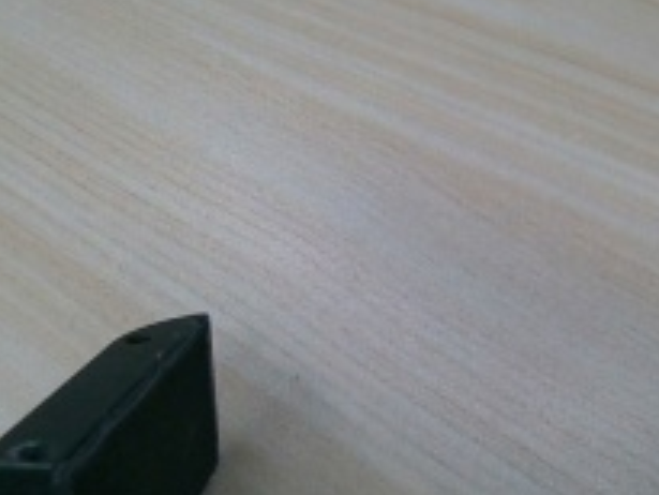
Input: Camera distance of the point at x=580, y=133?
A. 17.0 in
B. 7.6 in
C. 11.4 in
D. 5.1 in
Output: D
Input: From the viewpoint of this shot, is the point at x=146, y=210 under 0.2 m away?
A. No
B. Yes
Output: B
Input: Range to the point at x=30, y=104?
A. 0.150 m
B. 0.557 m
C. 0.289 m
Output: A
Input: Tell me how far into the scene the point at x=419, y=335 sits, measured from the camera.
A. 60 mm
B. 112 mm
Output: B
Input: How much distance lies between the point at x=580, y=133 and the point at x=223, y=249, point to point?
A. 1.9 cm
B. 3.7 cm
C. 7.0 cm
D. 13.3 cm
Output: C
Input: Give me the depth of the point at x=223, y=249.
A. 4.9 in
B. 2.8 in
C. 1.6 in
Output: A
